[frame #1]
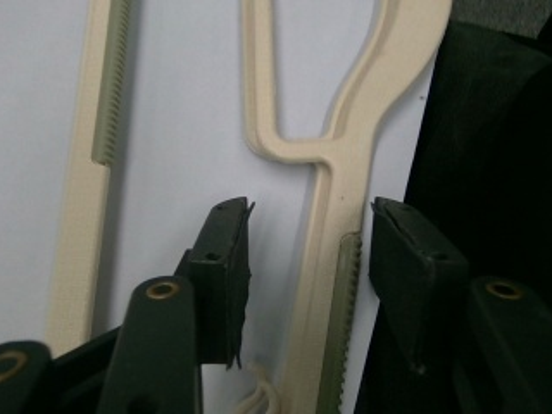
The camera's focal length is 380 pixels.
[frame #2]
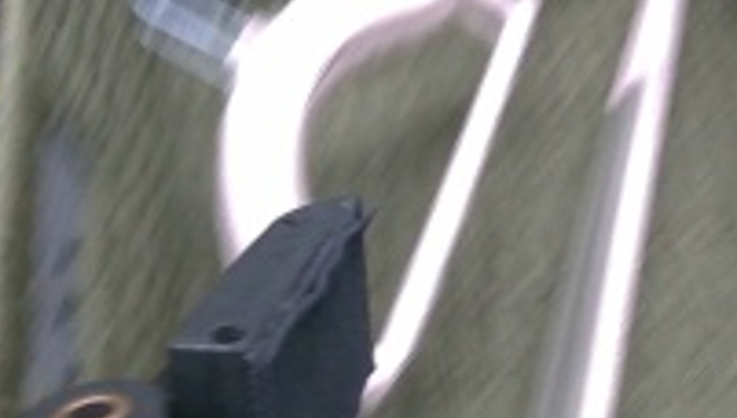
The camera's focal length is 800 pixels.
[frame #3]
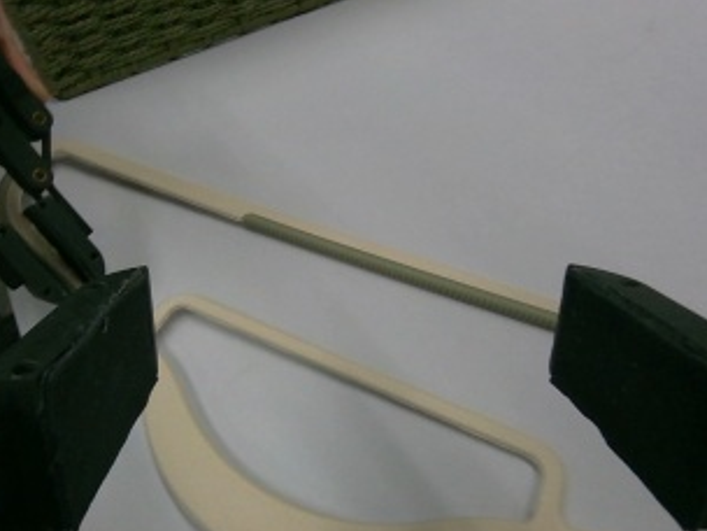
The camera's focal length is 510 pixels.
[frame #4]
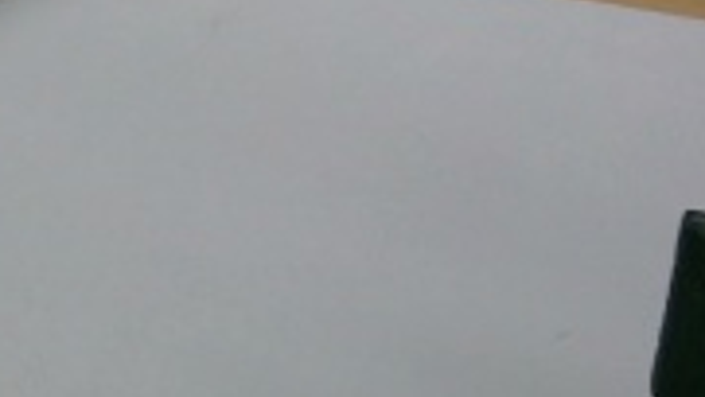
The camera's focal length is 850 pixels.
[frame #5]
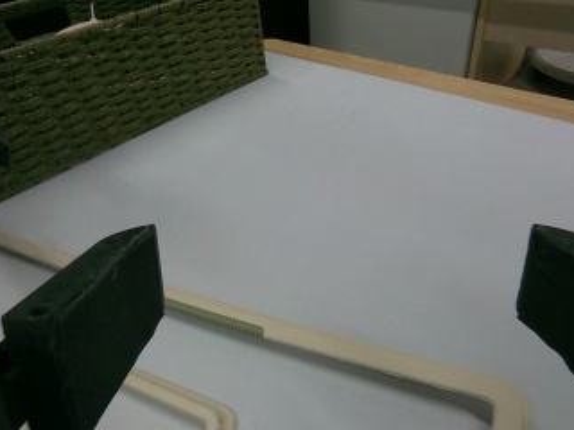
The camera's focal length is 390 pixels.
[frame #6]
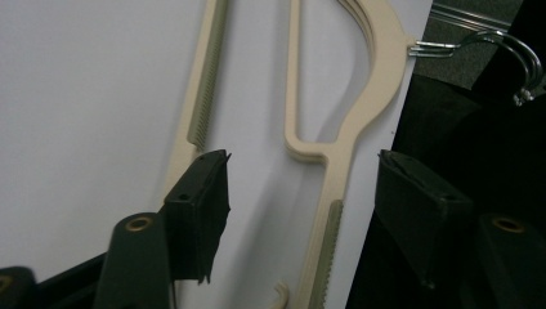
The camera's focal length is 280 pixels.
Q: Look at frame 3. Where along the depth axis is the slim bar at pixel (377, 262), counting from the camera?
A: Relative to the camera, the slim bar at pixel (377, 262) sits at a depth of 21.8 cm.
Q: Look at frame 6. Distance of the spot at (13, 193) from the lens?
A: From the lens, the spot at (13, 193) is about 14.9 cm away.
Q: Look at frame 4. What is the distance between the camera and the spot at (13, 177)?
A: The camera depth at the spot at (13, 177) is 35.0 cm.
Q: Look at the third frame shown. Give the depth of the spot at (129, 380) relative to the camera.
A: The z-distance from the camera to the spot at (129, 380) is 8.3 cm.
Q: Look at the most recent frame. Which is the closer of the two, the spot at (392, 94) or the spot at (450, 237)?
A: Comparing the spot at (392, 94) with the spot at (450, 237), the nearer to the camera is the spot at (450, 237).
